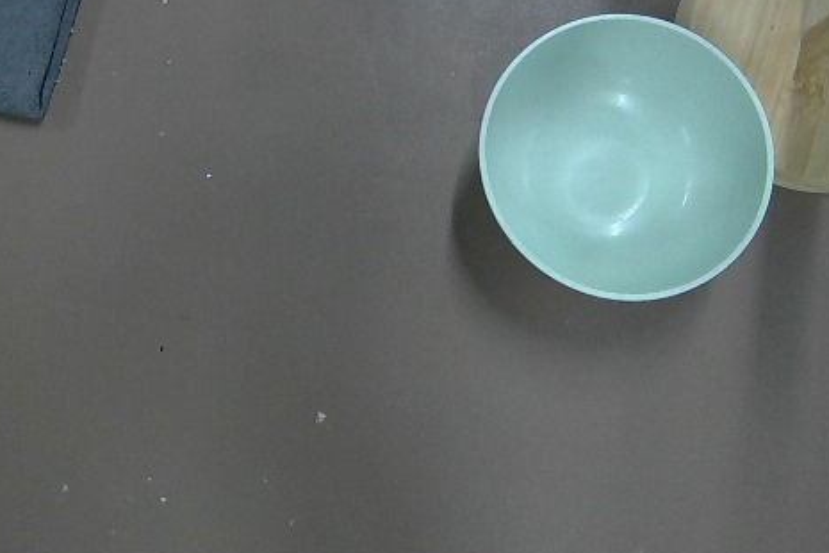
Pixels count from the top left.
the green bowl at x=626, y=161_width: 5.2 in.
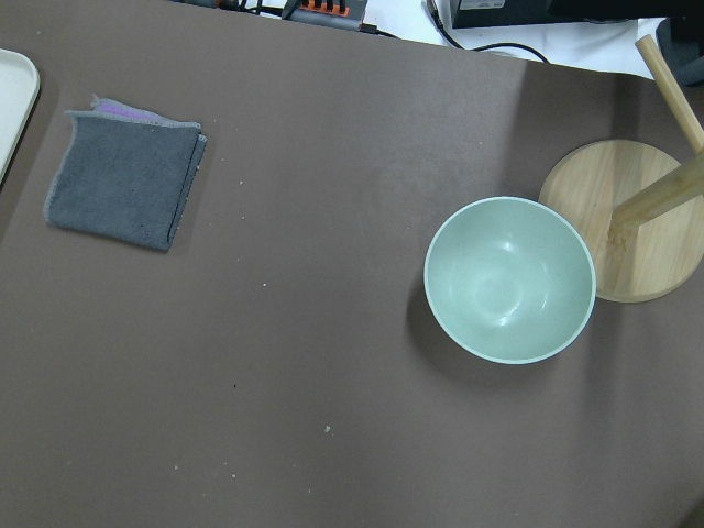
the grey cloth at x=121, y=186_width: 4.9 in.
